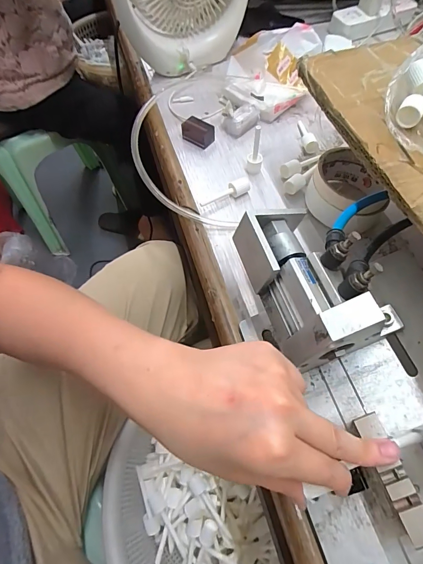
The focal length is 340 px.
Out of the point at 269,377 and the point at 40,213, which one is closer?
the point at 269,377

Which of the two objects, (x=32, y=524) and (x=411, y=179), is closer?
(x=411, y=179)

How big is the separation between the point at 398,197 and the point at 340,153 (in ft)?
0.55

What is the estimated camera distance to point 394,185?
0.23m

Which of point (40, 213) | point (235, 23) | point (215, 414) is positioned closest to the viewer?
point (215, 414)

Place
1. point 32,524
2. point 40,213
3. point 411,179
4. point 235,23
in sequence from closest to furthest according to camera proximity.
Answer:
1. point 411,179
2. point 32,524
3. point 235,23
4. point 40,213

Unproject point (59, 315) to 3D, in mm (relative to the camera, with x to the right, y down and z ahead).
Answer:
(-108, 22, 256)

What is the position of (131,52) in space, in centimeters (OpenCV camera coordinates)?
(-12.2, -35.9, 51.3)

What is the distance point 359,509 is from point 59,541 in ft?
0.95

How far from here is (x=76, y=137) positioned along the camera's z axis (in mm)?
883

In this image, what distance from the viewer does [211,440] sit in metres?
0.18

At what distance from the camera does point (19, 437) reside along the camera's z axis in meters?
0.37

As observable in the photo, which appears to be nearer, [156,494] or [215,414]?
[215,414]

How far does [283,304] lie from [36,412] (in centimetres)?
28.5

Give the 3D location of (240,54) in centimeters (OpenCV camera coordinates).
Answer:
(4.4, -32.9, 46.7)

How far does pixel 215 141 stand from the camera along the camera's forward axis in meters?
0.46

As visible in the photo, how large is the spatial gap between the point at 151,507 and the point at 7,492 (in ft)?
0.61

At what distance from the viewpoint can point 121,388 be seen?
213 mm

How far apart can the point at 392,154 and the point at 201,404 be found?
0.730 feet

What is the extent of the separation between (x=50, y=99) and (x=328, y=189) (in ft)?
2.47

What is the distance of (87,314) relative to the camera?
10.11 inches

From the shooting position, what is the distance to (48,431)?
37.7 cm

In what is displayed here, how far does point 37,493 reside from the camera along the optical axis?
0.36 metres
